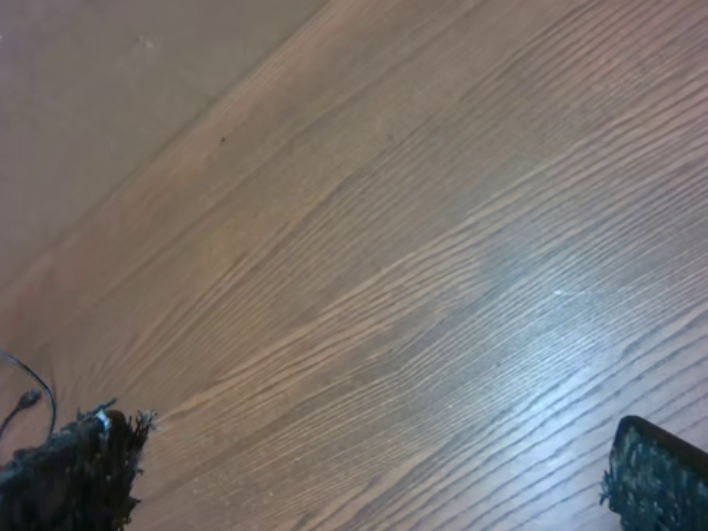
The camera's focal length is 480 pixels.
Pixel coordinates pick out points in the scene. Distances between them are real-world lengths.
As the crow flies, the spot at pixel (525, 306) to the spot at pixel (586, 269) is 55 millimeters.
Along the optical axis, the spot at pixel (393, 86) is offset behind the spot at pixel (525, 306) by 139 millimeters.
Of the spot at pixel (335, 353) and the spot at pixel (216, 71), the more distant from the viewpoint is the spot at pixel (216, 71).
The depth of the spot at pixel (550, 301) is 374 millimeters.
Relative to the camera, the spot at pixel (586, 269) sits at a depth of 366 millimeters.
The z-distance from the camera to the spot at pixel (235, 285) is 557 millimeters.
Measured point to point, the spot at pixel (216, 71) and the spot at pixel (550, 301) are 524 millimeters apart.
